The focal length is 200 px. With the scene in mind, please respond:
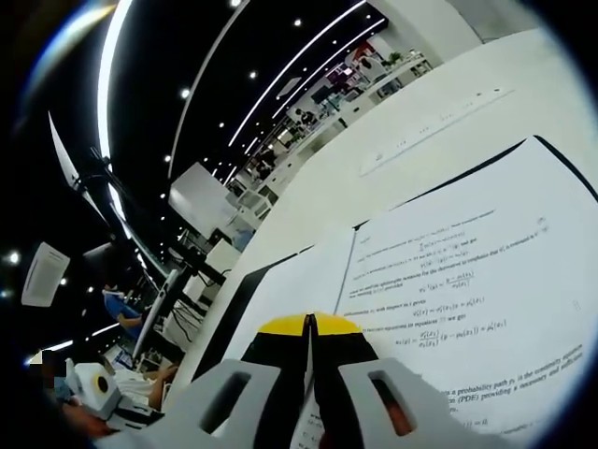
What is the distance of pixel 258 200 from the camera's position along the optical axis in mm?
3151

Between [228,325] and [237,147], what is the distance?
5653mm

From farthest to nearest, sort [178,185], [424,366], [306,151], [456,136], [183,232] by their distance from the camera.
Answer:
[183,232]
[178,185]
[306,151]
[456,136]
[424,366]

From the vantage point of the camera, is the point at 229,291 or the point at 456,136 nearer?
the point at 456,136

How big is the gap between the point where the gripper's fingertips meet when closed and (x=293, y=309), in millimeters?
65

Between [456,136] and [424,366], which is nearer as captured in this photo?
[424,366]

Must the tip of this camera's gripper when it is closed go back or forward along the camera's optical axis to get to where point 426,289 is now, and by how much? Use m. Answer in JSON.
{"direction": "back", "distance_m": 0.032}

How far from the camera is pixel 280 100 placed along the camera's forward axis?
200.15 inches

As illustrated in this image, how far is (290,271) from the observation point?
25.6 cm

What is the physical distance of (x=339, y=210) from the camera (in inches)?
11.01

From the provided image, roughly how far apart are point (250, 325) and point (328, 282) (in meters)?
0.137

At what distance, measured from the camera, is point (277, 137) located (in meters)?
5.164

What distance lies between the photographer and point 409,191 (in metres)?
0.179

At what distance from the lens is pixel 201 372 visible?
237 millimetres

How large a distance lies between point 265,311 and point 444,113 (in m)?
0.393

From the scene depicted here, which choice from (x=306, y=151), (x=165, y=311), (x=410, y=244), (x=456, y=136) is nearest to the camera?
(x=410, y=244)

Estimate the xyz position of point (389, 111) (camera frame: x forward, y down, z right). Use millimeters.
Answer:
(469, -343, 242)

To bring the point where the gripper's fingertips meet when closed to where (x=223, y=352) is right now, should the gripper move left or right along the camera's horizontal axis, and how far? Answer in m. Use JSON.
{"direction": "left", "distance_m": 0.128}

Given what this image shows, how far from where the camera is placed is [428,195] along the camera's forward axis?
5.58 inches

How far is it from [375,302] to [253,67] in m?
4.760

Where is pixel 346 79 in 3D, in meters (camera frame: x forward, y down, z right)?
(3.643, -3.563, 0.944)

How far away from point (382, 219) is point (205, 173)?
5115mm

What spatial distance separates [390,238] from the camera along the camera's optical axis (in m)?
0.147

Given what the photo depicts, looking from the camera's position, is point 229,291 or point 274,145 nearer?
point 229,291

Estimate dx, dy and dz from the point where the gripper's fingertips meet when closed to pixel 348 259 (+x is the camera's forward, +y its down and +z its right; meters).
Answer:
(0.048, -0.034, 0.033)

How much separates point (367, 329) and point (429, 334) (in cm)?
4.1

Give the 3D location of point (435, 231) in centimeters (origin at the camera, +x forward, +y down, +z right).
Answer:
(11.3, 0.2, 8.7)
